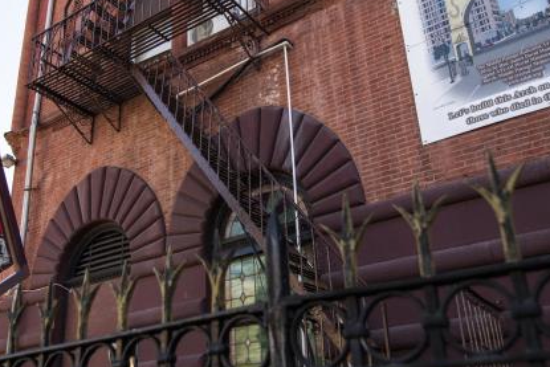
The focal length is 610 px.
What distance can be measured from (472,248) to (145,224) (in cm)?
547

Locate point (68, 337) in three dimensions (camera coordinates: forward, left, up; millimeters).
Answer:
(10982, 3868, -2863)

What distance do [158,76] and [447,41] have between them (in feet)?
16.2

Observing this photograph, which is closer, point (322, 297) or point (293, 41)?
point (322, 297)

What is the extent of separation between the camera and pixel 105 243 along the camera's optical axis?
11504 mm

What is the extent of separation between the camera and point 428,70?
27.9 ft

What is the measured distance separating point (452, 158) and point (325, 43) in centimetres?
293

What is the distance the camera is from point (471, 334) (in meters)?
6.70

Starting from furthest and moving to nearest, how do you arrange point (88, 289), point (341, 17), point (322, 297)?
point (341, 17) > point (88, 289) > point (322, 297)

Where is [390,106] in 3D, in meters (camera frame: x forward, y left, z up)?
(8.69, -1.57, 1.07)

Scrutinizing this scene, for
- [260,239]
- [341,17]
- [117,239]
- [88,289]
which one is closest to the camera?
[88,289]

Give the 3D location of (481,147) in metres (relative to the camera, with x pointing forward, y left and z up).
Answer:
(7.81, -2.52, 0.44)

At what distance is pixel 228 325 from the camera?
2146 mm

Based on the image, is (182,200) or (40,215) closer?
(182,200)

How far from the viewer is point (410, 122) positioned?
27.8 ft

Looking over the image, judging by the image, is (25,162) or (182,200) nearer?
(182,200)

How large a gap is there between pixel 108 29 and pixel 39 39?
223 cm

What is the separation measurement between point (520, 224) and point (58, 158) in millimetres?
9173

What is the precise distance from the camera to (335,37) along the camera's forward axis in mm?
9604

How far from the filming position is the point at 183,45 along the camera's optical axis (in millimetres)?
11828

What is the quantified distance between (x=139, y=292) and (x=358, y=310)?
343 inches

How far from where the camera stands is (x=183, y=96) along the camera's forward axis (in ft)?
35.6

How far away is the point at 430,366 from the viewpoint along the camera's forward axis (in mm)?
1755
